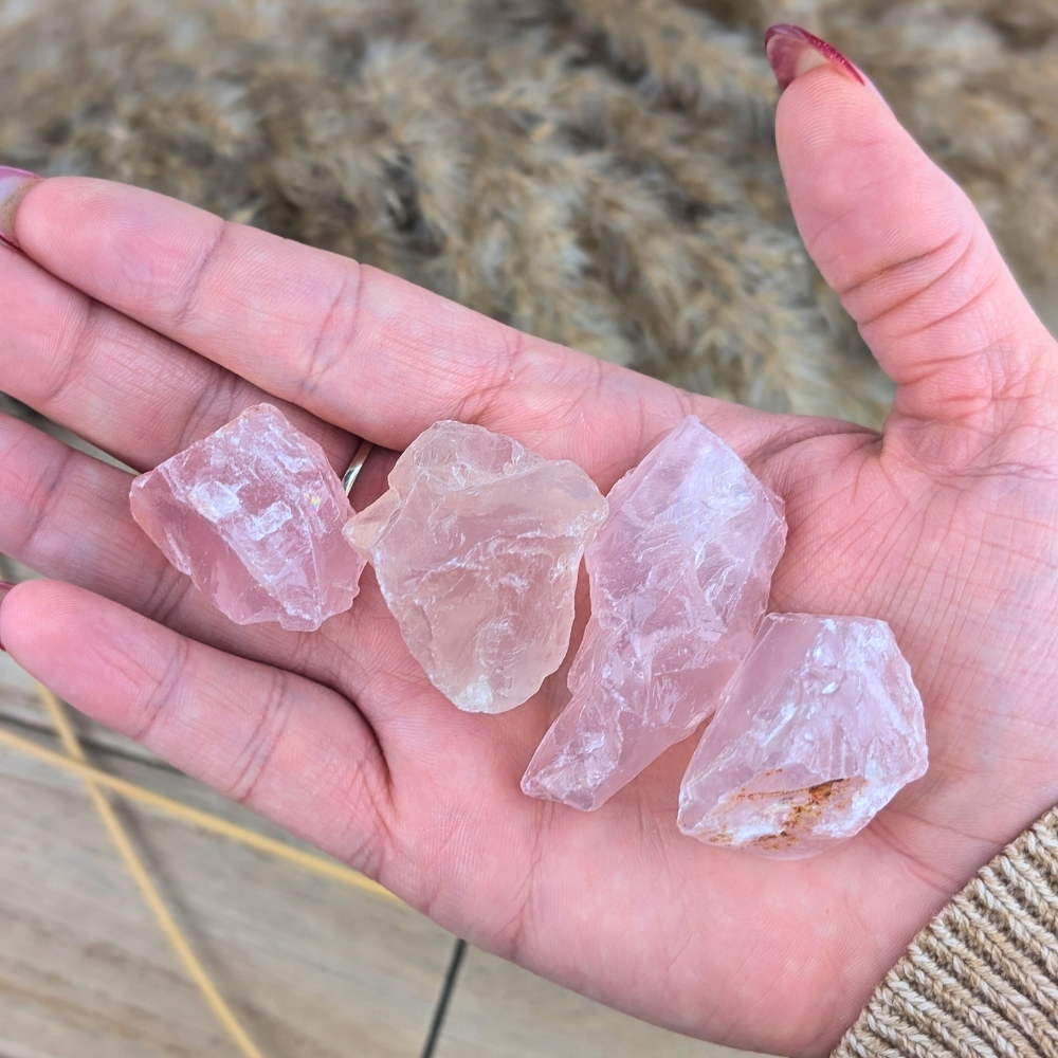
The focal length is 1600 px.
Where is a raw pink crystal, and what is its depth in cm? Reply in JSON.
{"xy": [661, 614], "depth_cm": 16.9}
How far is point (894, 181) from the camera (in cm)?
15.7
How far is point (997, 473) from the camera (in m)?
0.162
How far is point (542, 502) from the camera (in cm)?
16.9
